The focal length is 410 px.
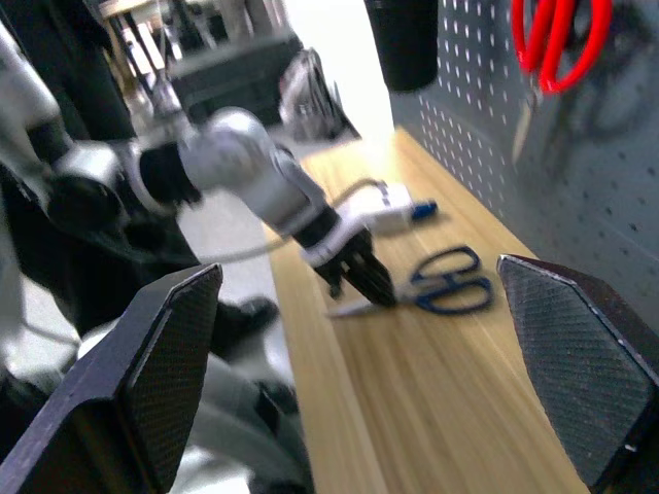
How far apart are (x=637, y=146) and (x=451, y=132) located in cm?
28.7

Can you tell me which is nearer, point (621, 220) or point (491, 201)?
point (621, 220)

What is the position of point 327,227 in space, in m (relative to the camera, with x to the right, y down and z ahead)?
(0.004, -0.018, 0.387)

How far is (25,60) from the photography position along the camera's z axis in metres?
0.314

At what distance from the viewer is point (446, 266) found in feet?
1.484

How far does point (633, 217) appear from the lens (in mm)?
290

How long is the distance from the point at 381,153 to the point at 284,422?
1.456ft

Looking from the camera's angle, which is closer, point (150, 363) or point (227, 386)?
point (150, 363)

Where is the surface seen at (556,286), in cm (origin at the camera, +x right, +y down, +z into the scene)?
(4.5, 0.8, 7.9)

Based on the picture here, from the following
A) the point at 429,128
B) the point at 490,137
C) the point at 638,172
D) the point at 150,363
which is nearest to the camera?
the point at 150,363

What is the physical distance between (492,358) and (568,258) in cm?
12.2

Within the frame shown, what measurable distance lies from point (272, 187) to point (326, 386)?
0.614ft

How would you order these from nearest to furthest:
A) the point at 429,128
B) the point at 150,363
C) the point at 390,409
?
the point at 150,363
the point at 390,409
the point at 429,128

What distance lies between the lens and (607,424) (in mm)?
66

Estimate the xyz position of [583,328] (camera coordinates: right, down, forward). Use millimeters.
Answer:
(46, 14, 71)

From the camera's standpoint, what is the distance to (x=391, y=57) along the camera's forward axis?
41.0cm

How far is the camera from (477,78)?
419 mm

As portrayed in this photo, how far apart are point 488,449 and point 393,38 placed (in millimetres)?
368

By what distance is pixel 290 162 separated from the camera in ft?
1.171

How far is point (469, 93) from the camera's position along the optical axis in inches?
17.74

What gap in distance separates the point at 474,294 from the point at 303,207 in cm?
19.6

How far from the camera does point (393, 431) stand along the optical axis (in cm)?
32.7

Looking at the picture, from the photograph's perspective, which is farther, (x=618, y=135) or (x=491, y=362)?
(x=491, y=362)
